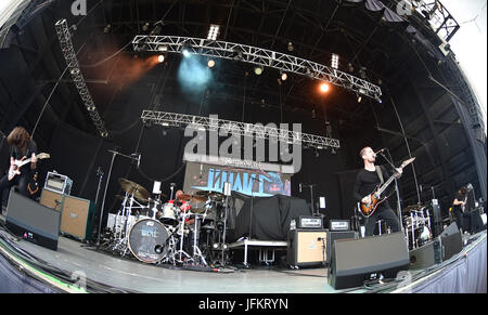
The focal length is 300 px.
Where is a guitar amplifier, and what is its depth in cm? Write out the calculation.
Location: (77, 218)
Edge pixels: (72, 196), (81, 239)
Apparent span = √((81 − 72)² + (239 − 196)²) = 44 px
Actual span ≈ 56.8 cm
Depth = focal length × actual span / apparent span = 300 × 56.8 / 44 = 387.3 cm
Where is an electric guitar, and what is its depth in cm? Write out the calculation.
Location: (379, 193)
Edge pixels: (362, 214), (411, 158)
Apparent span = √((411 − 362)² + (214 − 158)²) = 74 px
Actual span ≈ 104.0 cm
Depth = focal length × actual span / apparent span = 300 × 104.0 / 74 = 421.6 cm
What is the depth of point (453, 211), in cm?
357.0
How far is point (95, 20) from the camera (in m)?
4.57
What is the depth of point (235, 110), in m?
6.23
